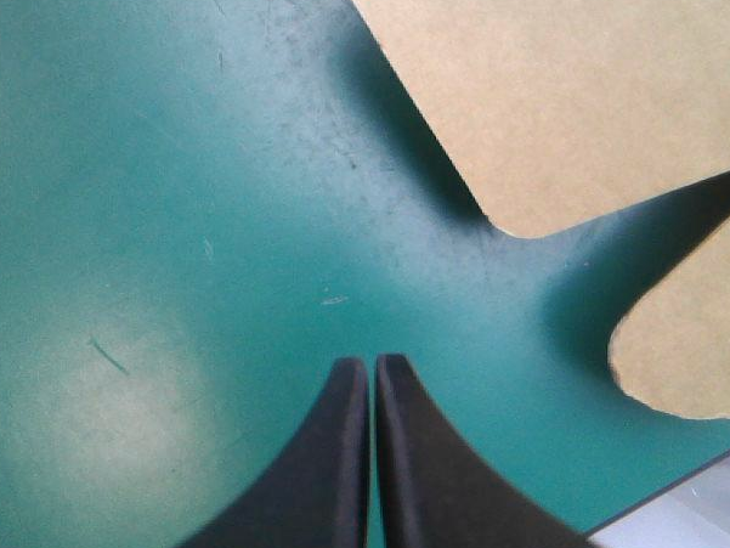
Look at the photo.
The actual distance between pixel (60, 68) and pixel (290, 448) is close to 19.1 centimeters.
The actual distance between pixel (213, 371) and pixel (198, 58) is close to 11.5 centimeters.
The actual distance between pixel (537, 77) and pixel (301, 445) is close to 12.7 centimeters.
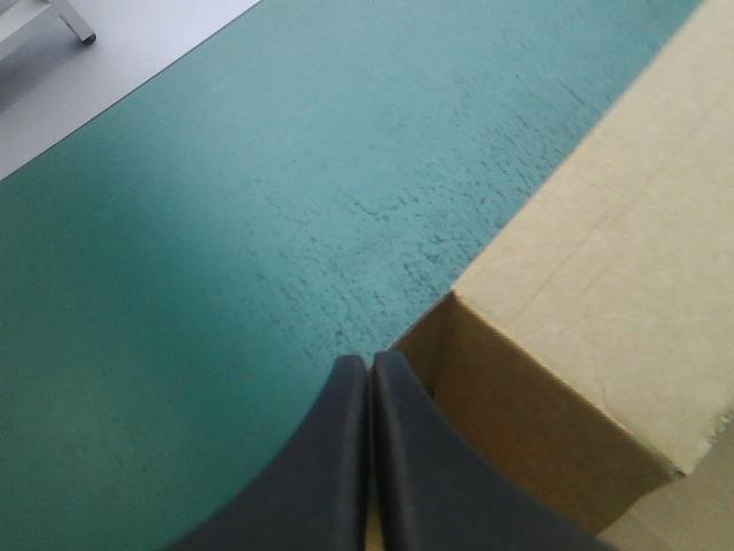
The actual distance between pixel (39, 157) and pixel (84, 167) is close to 5.2 centimeters.
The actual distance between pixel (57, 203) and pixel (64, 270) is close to 7.1 centimeters.
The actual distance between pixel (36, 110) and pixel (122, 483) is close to 89.3 centimeters.
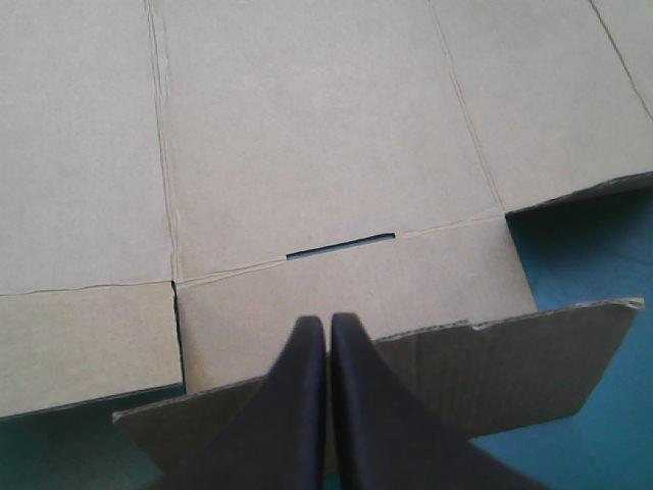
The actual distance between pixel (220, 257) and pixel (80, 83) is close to 14.2 centimeters.
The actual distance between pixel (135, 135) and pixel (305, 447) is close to 25.9 centimeters.
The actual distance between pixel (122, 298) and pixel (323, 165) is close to 12.4 centimeters.
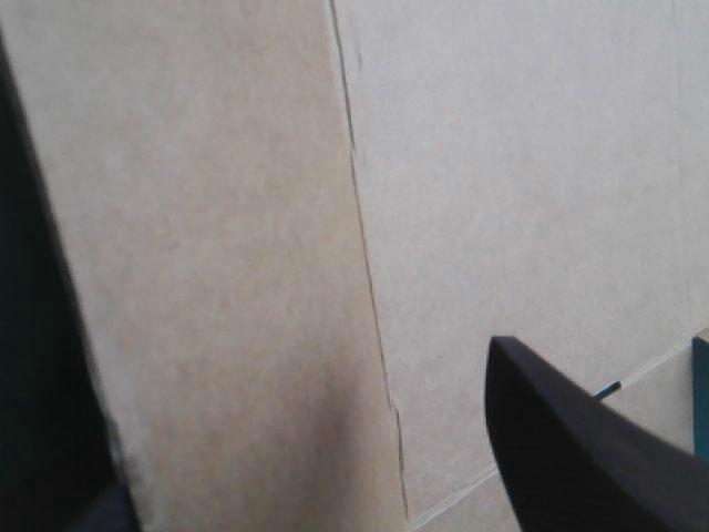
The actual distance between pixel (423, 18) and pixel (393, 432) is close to 13.1 centimeters.
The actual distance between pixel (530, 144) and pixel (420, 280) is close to 6.9 centimeters.
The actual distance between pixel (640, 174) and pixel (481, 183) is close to 9.7 centimeters.
